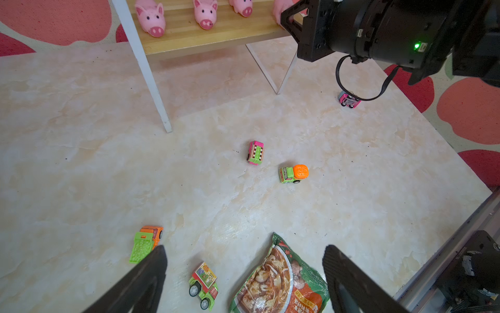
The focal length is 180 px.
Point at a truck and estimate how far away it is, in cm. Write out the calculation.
Location: (294, 174)
Edges: (279, 177), (308, 171)
Span in pixels = √((308 - 279)² + (177 - 171)²) = 30 px
Actual span ≈ 5.6 cm
Distance from the camera = focal length × actual span / span in pixels = 180 × 5.6 / 30 = 33.6 cm
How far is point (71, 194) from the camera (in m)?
0.284
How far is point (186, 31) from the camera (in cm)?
25.0
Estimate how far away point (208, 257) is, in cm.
28.5
